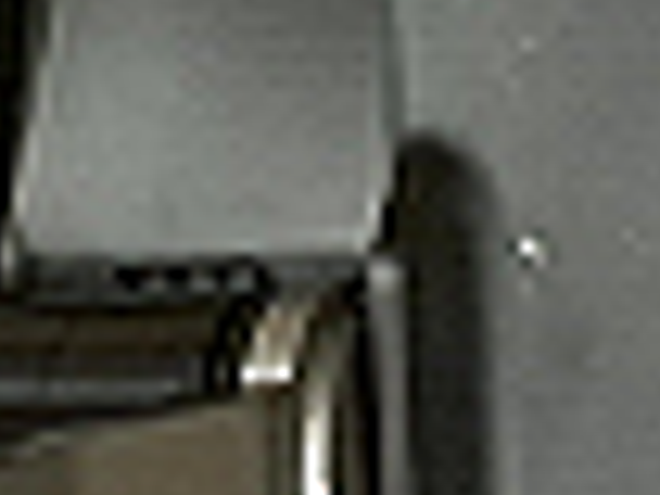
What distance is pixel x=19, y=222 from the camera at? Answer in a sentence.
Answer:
I'd say 52.5 centimeters.
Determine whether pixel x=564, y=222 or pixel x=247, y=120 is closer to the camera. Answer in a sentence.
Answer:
Pixel x=564, y=222 is closer to the camera.
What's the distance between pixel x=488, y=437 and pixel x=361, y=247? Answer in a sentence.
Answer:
It's about 9.3 centimeters.
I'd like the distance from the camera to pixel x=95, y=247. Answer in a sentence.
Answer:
It's 51.0 centimeters away.
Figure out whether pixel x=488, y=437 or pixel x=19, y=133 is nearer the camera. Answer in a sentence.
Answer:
It looks like pixel x=488, y=437 is nearer.
